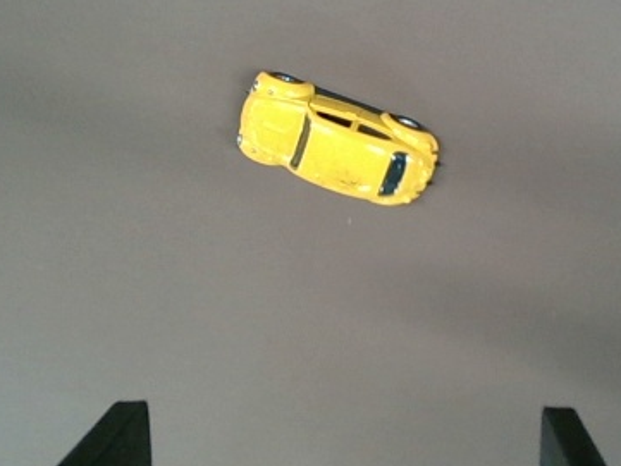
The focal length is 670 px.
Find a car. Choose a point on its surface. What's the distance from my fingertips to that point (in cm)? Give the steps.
Where the fingertips would meet: pixel (350, 420), depth ≈ 16.4 cm
Car: pixel (339, 138), depth ≈ 34.0 cm
Forward = object depth - fingertip depth = 34.0 - 16.4 = 17.6 cm
Right of the fingertips ≈ -1.7 cm
Down from the fingertips ≈ -8.0 cm
Distance = √(forward² + right² + down²) = √(17.6² + (-1.7)² + (-8.0)²) = 19.4 cm
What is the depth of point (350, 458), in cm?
44.3
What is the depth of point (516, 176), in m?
0.37
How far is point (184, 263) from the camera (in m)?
0.41
